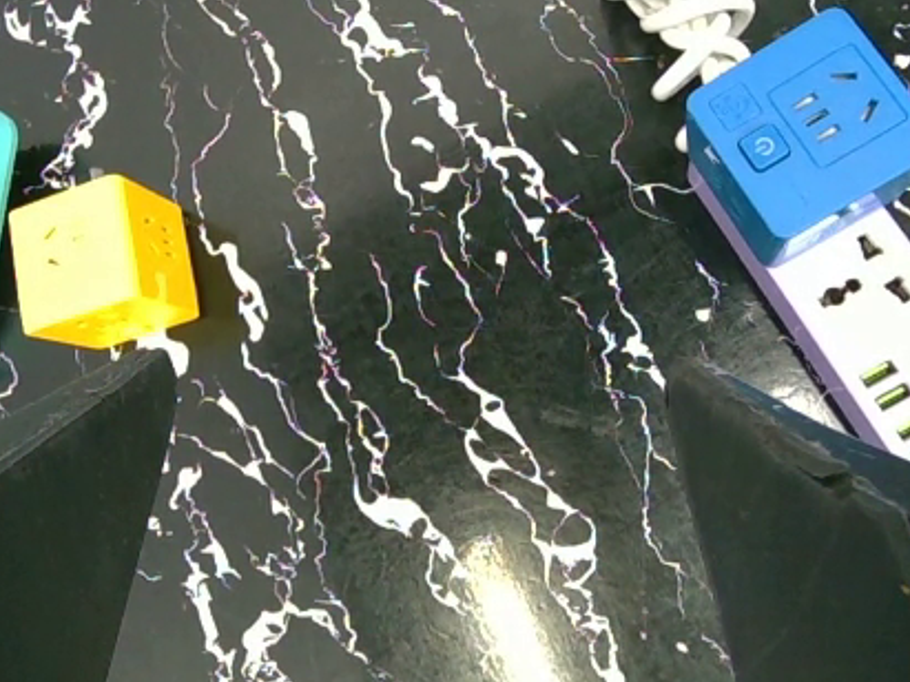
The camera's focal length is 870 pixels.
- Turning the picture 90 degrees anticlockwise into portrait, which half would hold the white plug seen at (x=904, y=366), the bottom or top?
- Top
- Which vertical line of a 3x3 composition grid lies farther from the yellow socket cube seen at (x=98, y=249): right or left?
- Right
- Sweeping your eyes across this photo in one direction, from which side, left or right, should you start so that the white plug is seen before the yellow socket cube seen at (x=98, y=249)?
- Right
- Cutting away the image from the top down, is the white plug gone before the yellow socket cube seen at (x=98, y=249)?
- No
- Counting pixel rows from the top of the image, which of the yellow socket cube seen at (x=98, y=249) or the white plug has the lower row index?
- The yellow socket cube
